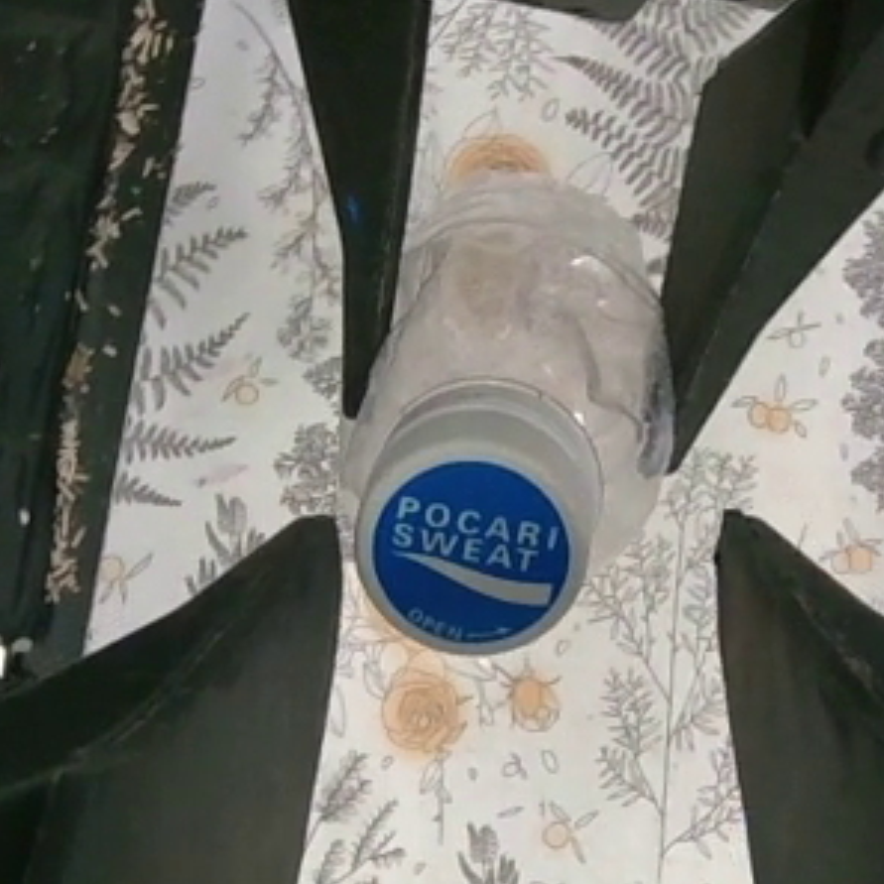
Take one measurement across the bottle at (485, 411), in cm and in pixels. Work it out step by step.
Real size ≈ 5.0 cm
Endpoints: (373, 377), (663, 465)
Size in pixels = √((663 − 373)² + (465 − 377)²) = 303 px
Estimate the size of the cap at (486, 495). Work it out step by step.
Real size ≈ 3.8 cm
Endpoints: (436, 647), (523, 387)
Size in pixels = √((523 − 436)² + (647 − 387)²) = 274 px
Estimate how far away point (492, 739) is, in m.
0.407
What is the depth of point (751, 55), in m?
0.192
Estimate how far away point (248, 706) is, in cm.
9.6
